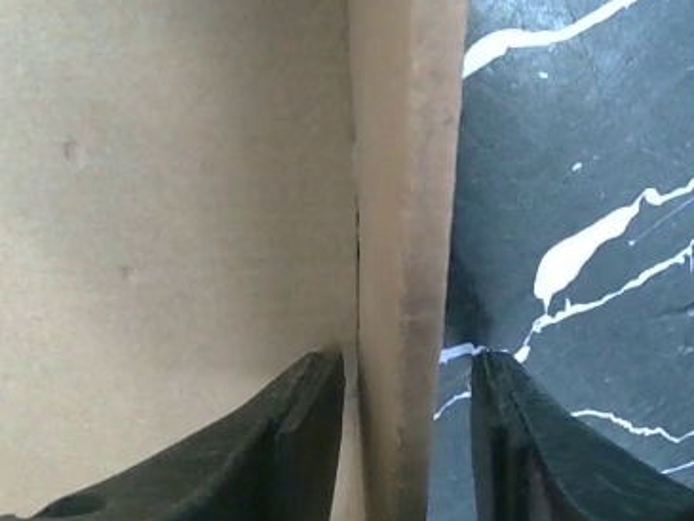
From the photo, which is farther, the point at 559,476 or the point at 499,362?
the point at 499,362

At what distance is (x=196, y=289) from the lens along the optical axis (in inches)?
5.70

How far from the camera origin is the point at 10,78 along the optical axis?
12.5cm

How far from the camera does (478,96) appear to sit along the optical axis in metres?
0.13

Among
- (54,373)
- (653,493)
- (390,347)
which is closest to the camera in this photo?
(653,493)

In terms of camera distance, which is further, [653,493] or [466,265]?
[466,265]

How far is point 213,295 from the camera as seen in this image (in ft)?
0.48

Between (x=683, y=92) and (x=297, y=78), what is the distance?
2.68 inches

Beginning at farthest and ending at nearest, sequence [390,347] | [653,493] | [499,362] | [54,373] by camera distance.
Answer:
1. [54,373]
2. [499,362]
3. [390,347]
4. [653,493]

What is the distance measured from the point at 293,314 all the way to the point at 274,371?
1.4 cm

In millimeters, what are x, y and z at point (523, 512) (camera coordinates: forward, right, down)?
(85, 21, 29)

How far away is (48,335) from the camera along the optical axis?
0.487 ft

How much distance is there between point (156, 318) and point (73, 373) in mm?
21

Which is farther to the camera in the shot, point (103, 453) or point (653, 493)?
point (103, 453)

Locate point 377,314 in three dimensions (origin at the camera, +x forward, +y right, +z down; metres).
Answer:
(0.117, 0.005, 0.008)

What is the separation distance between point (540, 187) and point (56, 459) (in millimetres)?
114

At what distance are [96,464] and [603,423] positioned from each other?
0.11 metres

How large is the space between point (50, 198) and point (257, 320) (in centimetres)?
4.2

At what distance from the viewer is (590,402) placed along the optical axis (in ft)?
0.54

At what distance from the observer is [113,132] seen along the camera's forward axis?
13.0 centimetres

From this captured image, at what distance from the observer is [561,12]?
0.12 metres

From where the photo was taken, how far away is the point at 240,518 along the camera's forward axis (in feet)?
0.28

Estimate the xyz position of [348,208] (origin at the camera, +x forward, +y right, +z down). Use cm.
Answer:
(13.7, 0.1, -0.9)
